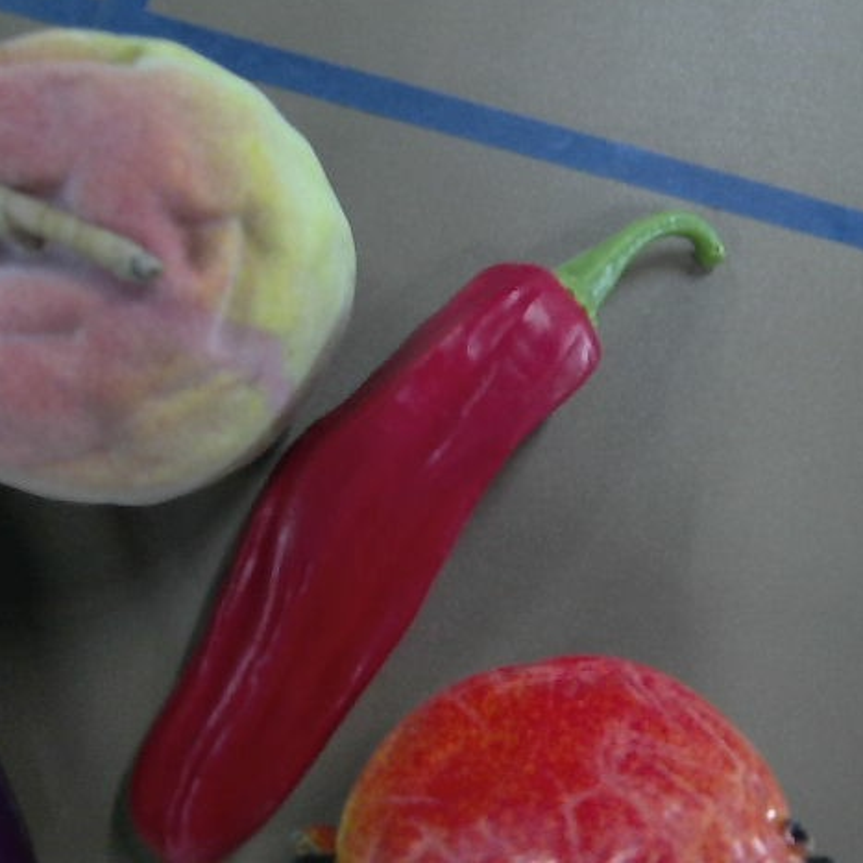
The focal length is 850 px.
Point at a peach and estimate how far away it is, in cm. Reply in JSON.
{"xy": [78, 383], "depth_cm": 13.0}
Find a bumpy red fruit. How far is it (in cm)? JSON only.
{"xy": [571, 760], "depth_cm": 13.0}
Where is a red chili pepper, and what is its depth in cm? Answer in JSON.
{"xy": [359, 516], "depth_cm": 15.9}
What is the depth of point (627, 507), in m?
0.201
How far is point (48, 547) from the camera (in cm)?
18.4
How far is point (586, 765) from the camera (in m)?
0.129
